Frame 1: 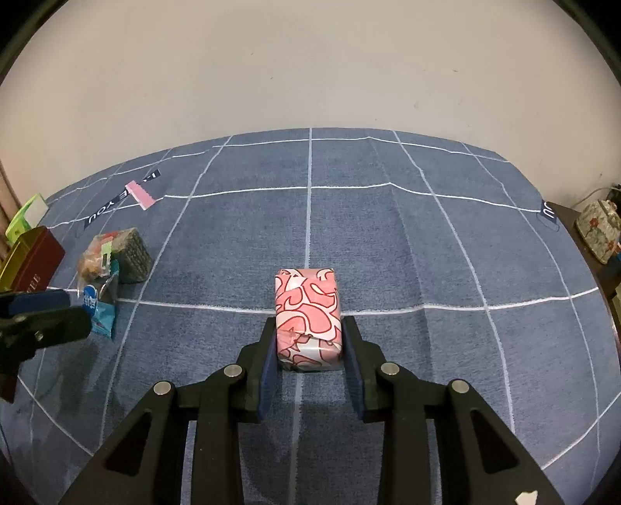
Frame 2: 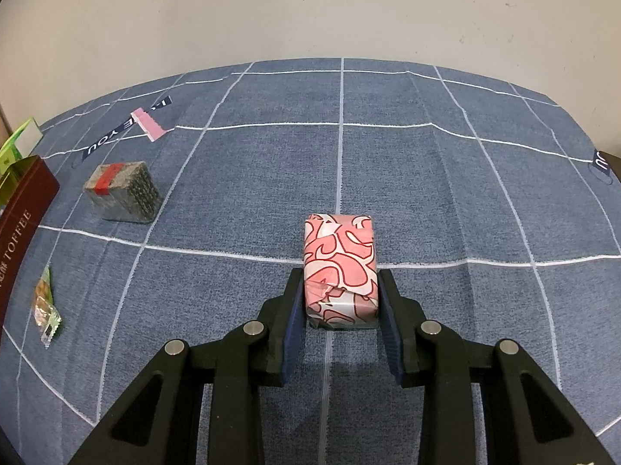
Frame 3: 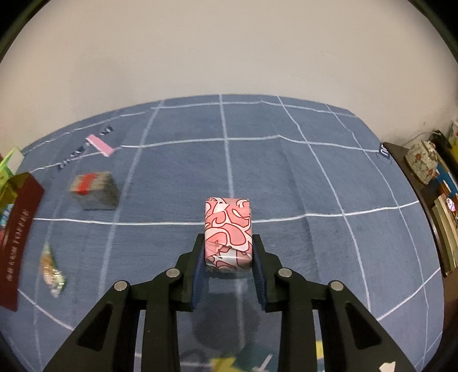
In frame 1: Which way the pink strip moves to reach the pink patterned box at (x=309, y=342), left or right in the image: right.
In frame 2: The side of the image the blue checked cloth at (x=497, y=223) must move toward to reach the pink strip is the left.
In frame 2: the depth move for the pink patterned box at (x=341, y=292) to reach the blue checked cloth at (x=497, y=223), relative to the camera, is farther
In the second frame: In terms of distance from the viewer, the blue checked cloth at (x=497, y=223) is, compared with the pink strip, closer.
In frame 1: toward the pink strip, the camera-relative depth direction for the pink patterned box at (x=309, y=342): farther
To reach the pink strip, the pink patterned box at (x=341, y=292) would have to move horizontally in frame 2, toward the left.
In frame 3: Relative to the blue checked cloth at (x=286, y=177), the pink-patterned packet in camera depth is closer.
